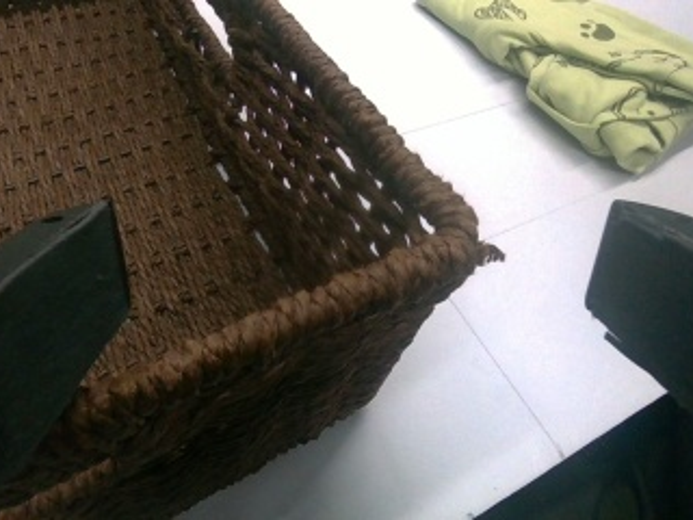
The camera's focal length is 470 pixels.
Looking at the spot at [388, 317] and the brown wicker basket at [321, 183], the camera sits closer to the spot at [388, 317].
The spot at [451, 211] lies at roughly eleven centimetres from the camera.
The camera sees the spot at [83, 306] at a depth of seven centimetres.
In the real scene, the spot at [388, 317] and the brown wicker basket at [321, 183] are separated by seven centimetres, point to point.
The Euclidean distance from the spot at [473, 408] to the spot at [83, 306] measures eighteen centimetres.
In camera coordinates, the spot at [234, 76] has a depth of twenty-one centimetres.
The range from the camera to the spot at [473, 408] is twenty-one centimetres.
